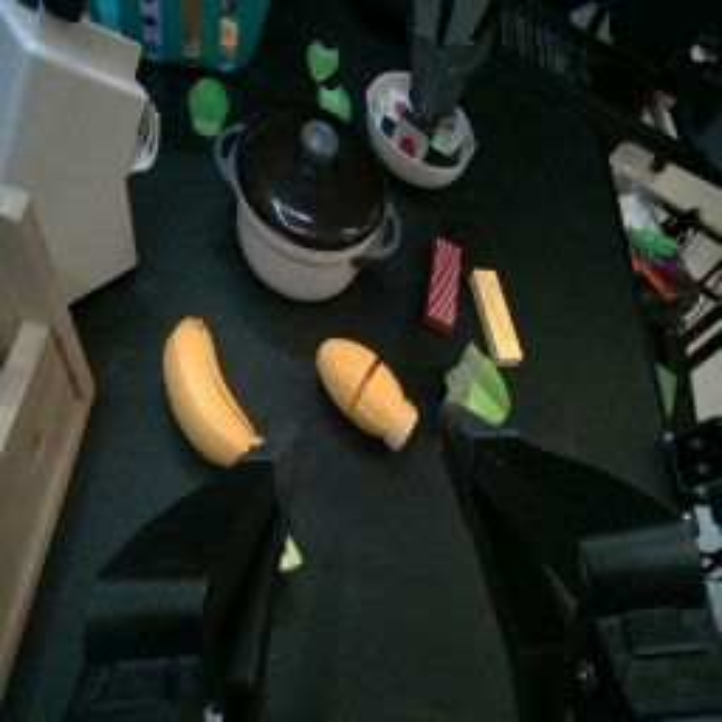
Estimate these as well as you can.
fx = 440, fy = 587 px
yellow bar (x, y) ... 494,311
red bar visible ... yes
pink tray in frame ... no
the point at 593,266 depth ... 41.9 centimetres
banana (x, y) ... 204,387
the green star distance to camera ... no green star in view
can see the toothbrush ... no
the lidded pot range from camera ... 27.5 centimetres
the point at 114,252 z distance from camera ... 26.3 centimetres
